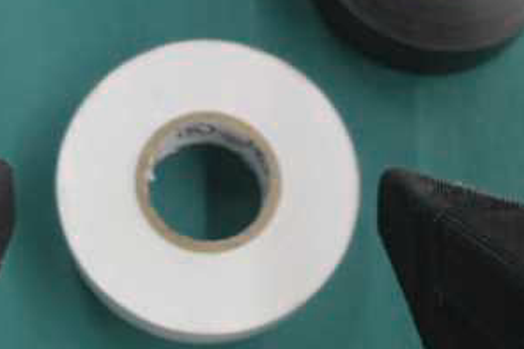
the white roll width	74 mm
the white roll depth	286 mm
